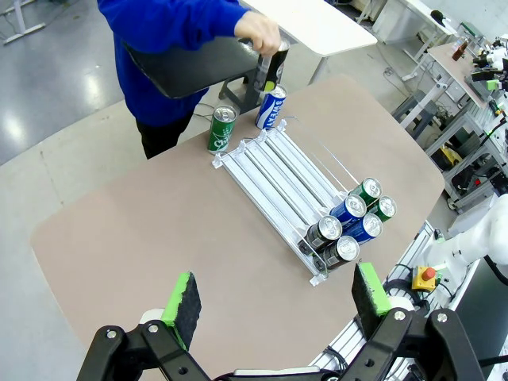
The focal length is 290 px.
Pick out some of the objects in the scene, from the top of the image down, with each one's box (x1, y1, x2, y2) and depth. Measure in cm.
1. white table: [244, 0, 377, 83], 121.3 cm
2. white table: [373, 0, 457, 62], 295.2 cm
3. black chair: [125, 37, 259, 114], 62.5 cm
4. brown bottle: [452, 40, 468, 61], 157.6 cm
5. white table: [402, 44, 487, 110], 152.5 cm
6. white table: [32, 76, 443, 375], 54.5 cm
7. blue soda can: [256, 85, 287, 129], 71.2 cm
8. black chair: [391, 90, 438, 140], 208.7 cm
9. green soda can: [208, 106, 237, 154], 60.6 cm
10. white can rack: [213, 119, 358, 286], 71.3 cm
11. green soda can: [349, 178, 382, 206], 60.1 cm
12. blue soda can: [329, 194, 367, 229], 57.0 cm
13. green soda can: [368, 195, 398, 222], 59.0 cm
14. blue soda can: [344, 213, 383, 245], 56.0 cm
15. red button: [421, 267, 437, 281], 77.6 cm

